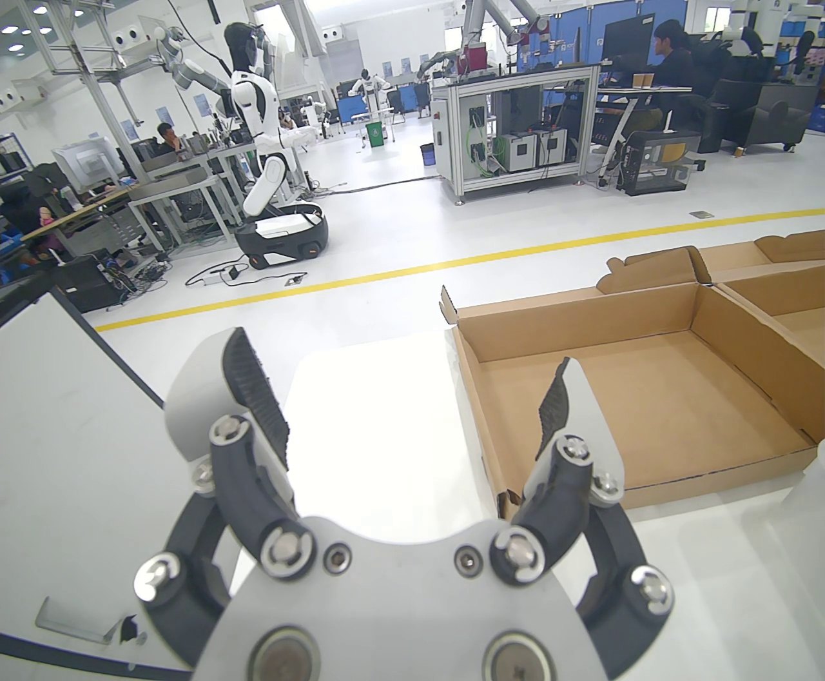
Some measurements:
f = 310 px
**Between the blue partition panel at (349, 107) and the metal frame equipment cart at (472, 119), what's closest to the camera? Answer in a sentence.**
For the blue partition panel at (349, 107) versus the metal frame equipment cart at (472, 119), closer to the camera is the metal frame equipment cart.

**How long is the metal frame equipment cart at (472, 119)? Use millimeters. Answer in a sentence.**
From one end to the other, the metal frame equipment cart at (472, 119) is roughly 1366 millimeters.

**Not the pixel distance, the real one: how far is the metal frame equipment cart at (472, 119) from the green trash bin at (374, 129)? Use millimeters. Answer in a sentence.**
The metal frame equipment cart at (472, 119) and the green trash bin at (374, 129) are 3791 millimeters apart.

